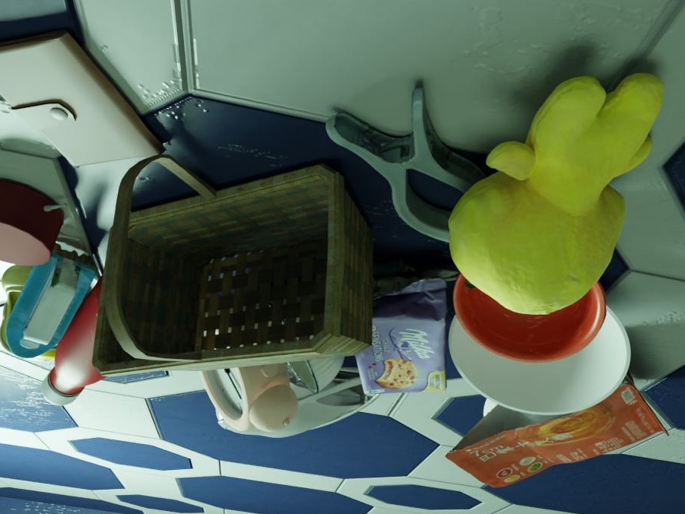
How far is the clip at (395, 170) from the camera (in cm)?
52.8
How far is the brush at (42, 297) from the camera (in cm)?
70.9
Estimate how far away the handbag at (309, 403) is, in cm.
92.3
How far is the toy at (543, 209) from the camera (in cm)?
48.0
